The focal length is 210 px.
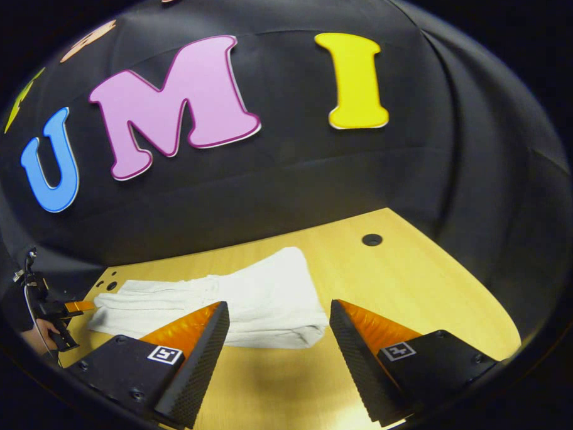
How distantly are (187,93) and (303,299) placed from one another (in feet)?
1.73

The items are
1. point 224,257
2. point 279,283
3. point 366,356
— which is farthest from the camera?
point 224,257

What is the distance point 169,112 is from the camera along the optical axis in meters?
0.33

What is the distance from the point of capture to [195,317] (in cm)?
11.0

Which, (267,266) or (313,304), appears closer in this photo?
(313,304)

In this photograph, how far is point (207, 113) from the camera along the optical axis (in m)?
0.36

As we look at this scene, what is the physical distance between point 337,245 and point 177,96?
1.886 feet

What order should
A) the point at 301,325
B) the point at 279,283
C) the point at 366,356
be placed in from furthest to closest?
1. the point at 279,283
2. the point at 301,325
3. the point at 366,356

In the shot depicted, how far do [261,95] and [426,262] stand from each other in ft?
1.86

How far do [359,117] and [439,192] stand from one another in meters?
0.42

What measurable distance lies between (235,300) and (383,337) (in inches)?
13.95

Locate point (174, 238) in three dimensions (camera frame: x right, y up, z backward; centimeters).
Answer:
(-35.5, -8.5, -56.8)

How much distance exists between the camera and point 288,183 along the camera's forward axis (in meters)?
0.51

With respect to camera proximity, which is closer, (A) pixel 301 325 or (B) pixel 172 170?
(A) pixel 301 325

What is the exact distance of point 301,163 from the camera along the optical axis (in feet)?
1.59

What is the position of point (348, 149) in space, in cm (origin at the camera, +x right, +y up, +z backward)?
(16.2, 19.2, -47.9)

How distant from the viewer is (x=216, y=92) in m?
0.33

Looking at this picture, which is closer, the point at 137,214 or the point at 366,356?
the point at 366,356

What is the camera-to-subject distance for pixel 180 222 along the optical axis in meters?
0.53

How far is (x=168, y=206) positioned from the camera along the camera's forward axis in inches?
19.07

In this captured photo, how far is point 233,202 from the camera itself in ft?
1.71

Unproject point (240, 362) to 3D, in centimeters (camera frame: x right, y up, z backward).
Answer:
(-7.6, -29.3, -25.6)

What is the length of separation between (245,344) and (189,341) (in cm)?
28.5
